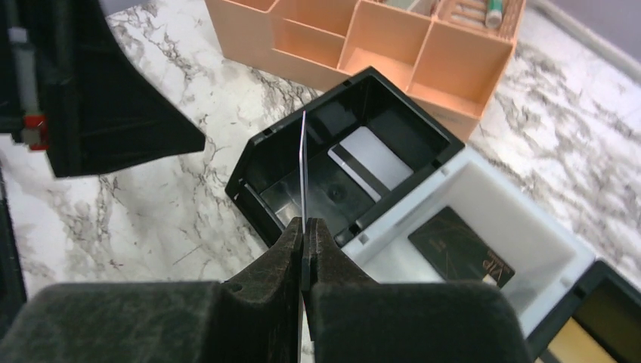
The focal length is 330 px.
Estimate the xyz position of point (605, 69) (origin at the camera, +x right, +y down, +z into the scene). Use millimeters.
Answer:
(369, -150, 423)

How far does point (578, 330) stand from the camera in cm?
26.3

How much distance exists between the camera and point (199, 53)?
435mm

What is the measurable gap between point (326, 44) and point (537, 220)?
278 millimetres

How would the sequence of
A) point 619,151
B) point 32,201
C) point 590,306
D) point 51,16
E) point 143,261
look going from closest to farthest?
point 51,16, point 590,306, point 143,261, point 32,201, point 619,151

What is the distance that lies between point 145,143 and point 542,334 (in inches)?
10.76

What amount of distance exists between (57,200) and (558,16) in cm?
68.6

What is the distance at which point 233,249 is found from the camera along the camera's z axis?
315mm

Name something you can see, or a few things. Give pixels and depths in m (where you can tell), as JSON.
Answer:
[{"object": "dark card", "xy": [461, 246], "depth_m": 0.306}, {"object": "thin pale credit card", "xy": [302, 166]}, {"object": "black bin", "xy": [253, 170], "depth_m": 0.299}, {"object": "white bin", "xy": [529, 227], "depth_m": 0.254}]

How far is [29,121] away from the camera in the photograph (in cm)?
16.0

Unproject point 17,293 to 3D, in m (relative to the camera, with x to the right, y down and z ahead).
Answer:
(-0.280, 0.100, 0.296)

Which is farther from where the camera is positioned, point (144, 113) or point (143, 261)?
point (143, 261)

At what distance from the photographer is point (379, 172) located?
347 mm

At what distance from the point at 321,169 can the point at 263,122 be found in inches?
3.70

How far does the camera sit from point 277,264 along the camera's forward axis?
0.09 meters

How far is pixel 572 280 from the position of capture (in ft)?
0.74

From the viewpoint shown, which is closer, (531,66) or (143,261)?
(143,261)

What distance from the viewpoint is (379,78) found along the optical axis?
1.007 ft
